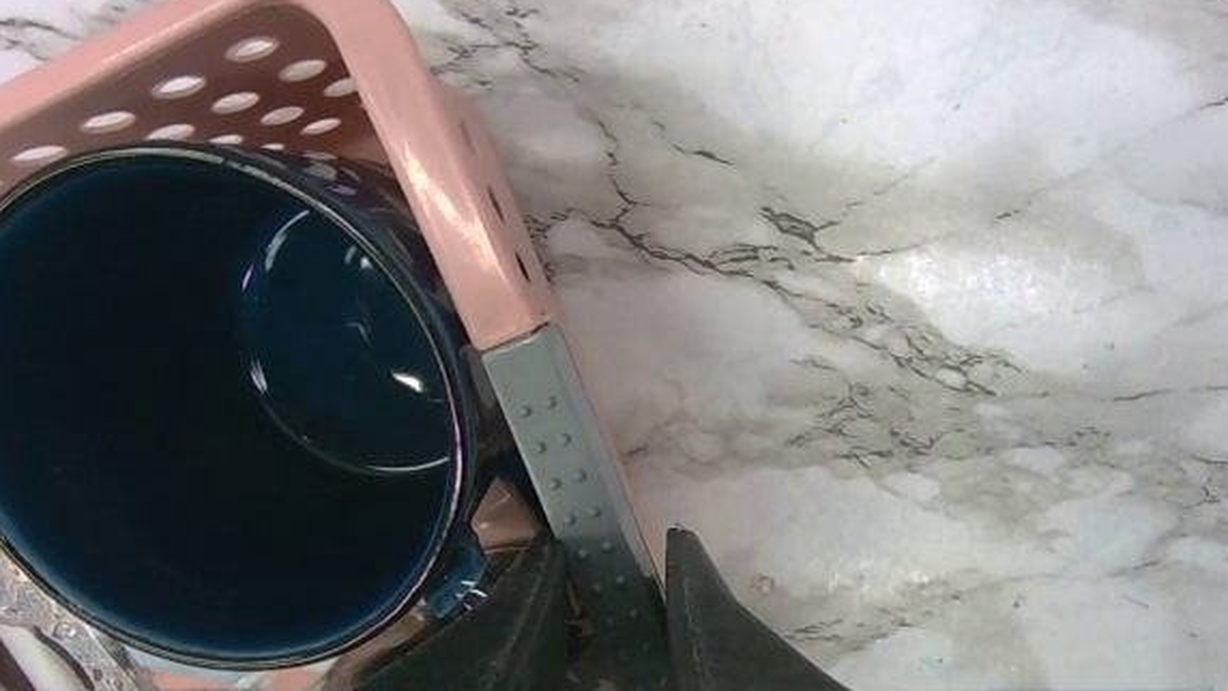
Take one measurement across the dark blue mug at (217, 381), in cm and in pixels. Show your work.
Physical size ≈ 8.7 cm
Endpoints: (217, 153), (217, 666)
Apparent size = 666 - 153 = 513 px
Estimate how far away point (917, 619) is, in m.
0.223
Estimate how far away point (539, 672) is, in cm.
8.5
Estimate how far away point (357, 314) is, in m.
0.205
